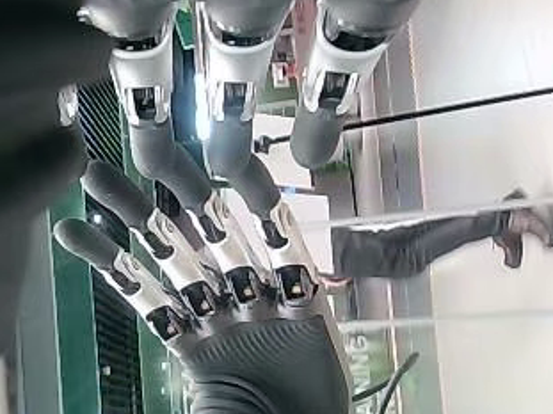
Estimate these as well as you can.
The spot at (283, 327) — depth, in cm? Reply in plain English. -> The range from the camera to the spot at (283, 327) is 25.7 centimeters.
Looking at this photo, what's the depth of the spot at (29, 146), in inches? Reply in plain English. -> The camera sees the spot at (29, 146) at a depth of 2.6 inches.
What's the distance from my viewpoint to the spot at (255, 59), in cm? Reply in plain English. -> Measured from the camera, the spot at (255, 59) is 15.4 centimeters away.
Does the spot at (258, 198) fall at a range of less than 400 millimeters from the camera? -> yes
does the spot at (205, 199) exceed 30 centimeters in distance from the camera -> no
